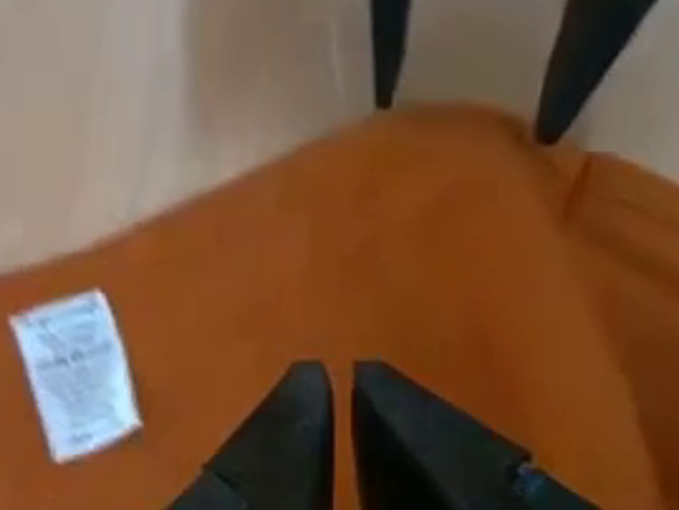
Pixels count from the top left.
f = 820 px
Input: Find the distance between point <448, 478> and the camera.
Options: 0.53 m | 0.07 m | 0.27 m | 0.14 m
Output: 0.07 m
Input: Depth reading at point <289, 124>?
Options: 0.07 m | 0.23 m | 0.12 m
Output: 0.23 m
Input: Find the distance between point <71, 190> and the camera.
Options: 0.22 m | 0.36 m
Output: 0.22 m
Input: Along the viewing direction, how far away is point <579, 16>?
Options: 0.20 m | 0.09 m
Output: 0.20 m
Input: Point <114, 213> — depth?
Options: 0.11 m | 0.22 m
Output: 0.22 m
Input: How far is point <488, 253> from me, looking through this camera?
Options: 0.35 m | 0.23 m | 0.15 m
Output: 0.23 m
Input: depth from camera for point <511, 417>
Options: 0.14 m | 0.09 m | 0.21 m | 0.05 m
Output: 0.21 m
